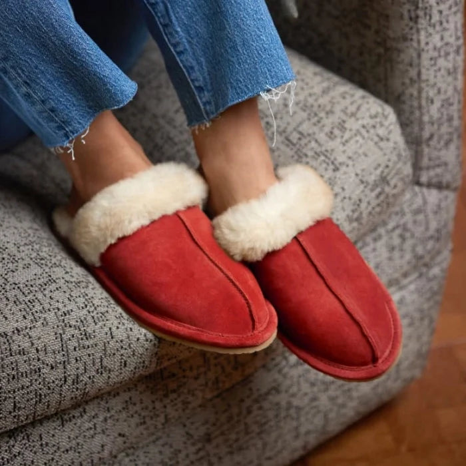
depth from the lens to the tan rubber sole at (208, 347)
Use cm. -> about 85.4 centimetres
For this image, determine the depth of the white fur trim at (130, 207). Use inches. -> about 34.6 inches
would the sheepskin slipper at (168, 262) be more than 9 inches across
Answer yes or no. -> no
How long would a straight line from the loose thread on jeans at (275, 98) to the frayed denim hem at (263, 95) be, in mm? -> about 16 millimetres
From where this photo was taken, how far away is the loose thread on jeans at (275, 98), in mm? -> about 882 millimetres
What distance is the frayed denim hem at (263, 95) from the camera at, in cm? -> about 86.9 centimetres
